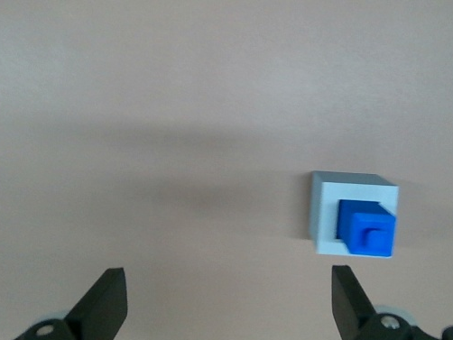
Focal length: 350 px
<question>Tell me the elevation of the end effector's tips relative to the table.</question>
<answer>343 mm</answer>
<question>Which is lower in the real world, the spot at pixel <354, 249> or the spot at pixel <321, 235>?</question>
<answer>The spot at pixel <321, 235></answer>
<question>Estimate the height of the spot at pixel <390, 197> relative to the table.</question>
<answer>81 mm</answer>
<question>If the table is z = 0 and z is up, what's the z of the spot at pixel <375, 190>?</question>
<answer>80 mm</answer>
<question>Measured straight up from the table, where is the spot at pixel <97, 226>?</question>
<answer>0 mm</answer>
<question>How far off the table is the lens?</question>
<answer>492 mm</answer>
